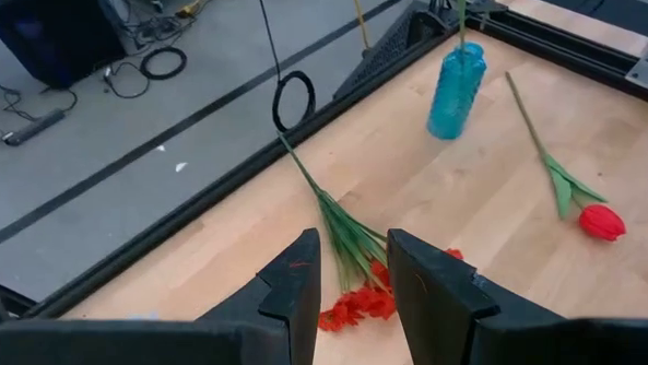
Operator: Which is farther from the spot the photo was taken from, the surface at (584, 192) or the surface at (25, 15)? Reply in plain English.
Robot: The more distant is the surface at (25, 15).
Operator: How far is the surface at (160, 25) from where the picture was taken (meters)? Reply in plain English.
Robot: Somewhere near 2.44 m.
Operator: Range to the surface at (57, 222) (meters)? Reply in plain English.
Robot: Roughly 1.54 m from the viewpoint.
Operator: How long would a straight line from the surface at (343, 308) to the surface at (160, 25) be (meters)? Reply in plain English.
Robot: It comes to 2.67 m.
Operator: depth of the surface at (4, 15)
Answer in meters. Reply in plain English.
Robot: 1.74 m, roughly.
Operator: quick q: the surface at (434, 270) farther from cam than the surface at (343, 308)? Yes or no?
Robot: no
